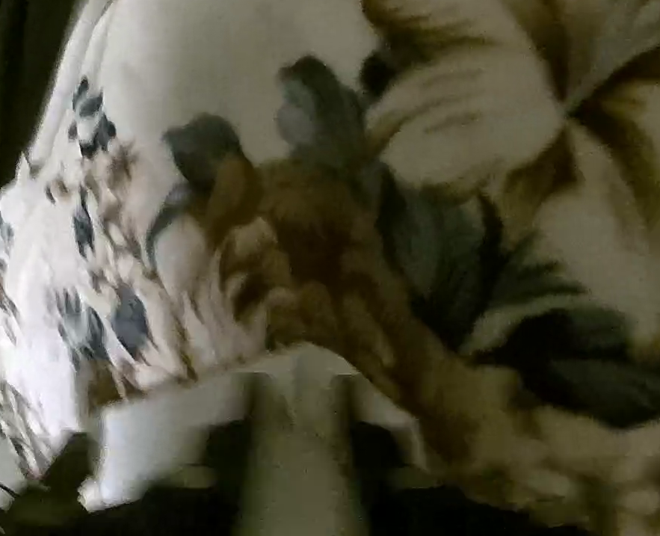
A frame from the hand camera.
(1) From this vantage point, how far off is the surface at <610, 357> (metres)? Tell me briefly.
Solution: Estimated at 0.099 m.
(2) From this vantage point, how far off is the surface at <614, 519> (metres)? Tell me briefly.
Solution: Estimated at 0.095 m.
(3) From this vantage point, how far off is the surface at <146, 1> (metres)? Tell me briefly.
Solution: Estimated at 0.189 m.
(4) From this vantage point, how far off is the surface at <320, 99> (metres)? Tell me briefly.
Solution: Estimated at 0.143 m.
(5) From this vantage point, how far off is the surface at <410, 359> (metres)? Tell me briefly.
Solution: Estimated at 0.134 m.
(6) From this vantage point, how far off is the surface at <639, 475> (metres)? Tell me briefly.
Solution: Estimated at 0.092 m.
